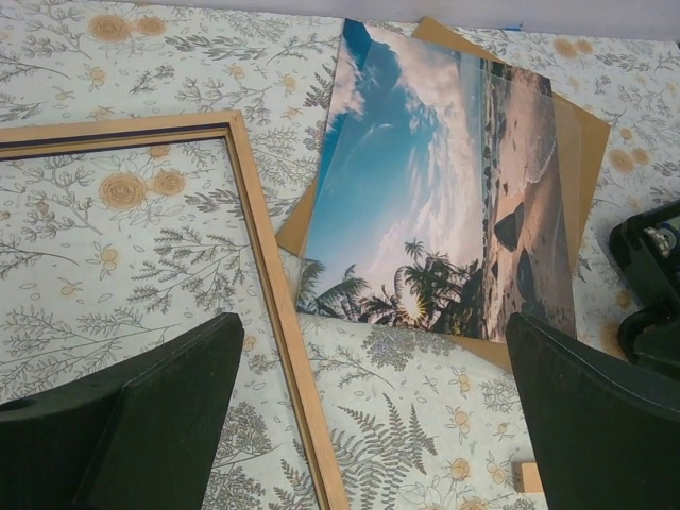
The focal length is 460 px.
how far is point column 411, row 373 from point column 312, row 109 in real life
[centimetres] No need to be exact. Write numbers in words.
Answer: thirty-one centimetres
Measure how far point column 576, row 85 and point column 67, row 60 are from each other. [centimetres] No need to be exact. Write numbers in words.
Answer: sixty-four centimetres
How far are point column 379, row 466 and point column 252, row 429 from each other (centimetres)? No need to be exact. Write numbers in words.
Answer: eleven centimetres
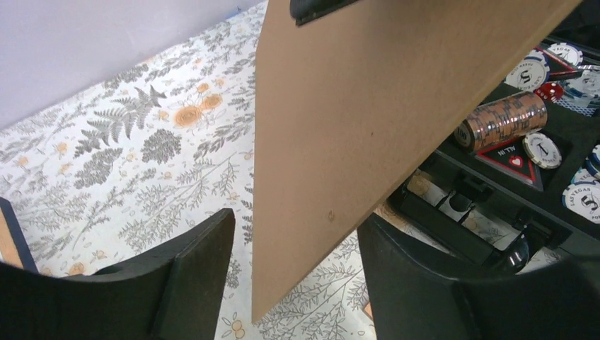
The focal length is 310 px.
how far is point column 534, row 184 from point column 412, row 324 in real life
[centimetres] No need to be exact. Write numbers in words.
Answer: twenty-seven centimetres
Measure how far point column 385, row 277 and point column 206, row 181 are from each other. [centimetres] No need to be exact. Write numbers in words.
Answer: thirty-one centimetres
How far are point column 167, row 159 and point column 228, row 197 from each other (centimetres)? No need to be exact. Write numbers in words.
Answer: eleven centimetres
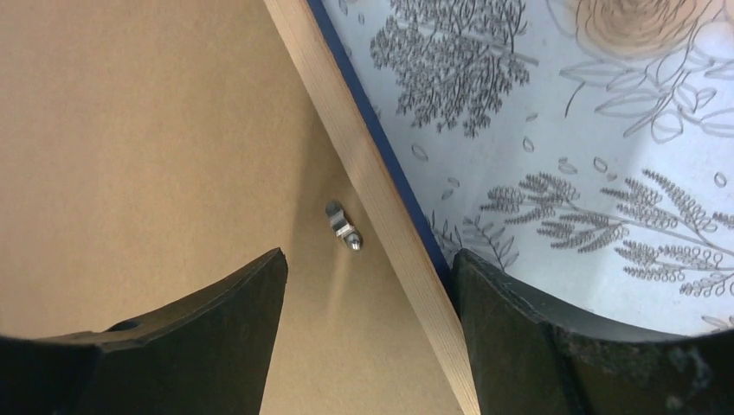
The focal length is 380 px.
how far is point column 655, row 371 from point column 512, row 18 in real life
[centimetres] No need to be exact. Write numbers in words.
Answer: twelve centimetres
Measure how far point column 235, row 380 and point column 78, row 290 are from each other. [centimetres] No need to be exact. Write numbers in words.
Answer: nineteen centimetres
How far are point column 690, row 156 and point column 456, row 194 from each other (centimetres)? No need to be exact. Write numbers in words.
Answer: eight centimetres
